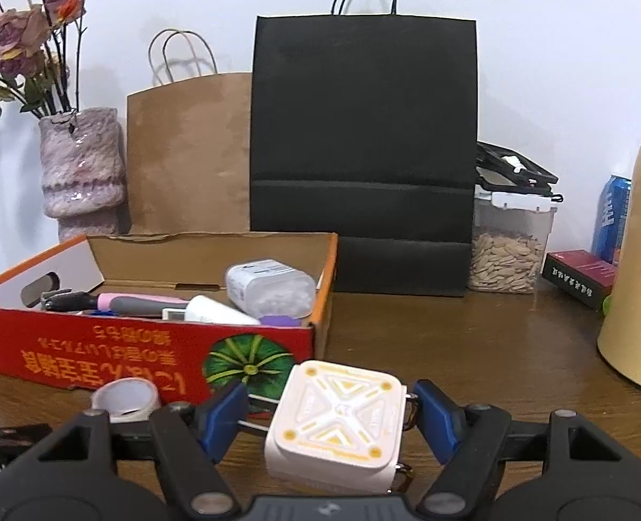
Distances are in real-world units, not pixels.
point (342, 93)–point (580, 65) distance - 379 millimeters.
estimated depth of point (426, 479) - 174 millimeters.
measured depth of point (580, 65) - 444 millimeters.
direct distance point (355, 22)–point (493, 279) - 342 millimeters.
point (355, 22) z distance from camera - 387 millimeters.
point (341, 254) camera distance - 447 millimeters.
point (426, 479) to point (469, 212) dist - 313 millimeters.
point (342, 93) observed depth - 407 millimeters.
